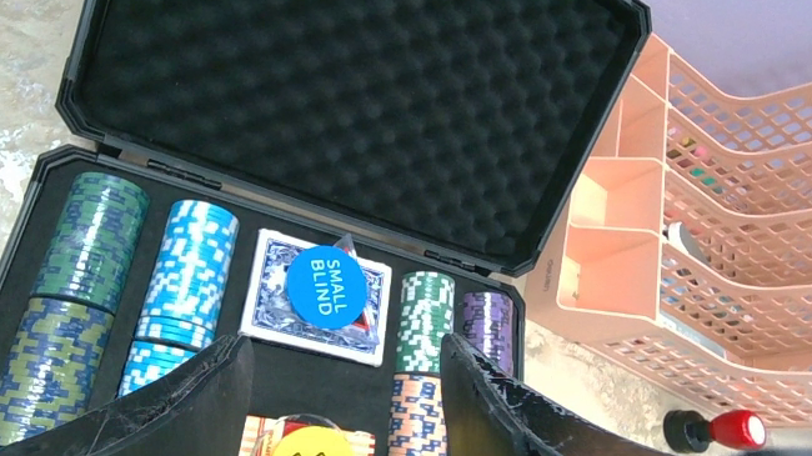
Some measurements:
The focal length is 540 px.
How much jaw opening does the round blue button at column 326, row 276 require, in inches? Number only.
=> 1.9
What is the distance between the camera and the round blue button at column 326, row 276, in inches? Number only.
=> 12.3
Give the 3D distance separating the round blue button at column 326, row 276 and the blue-backed card deck at column 270, row 322. Measure in inches. Number only.
=> 1.6
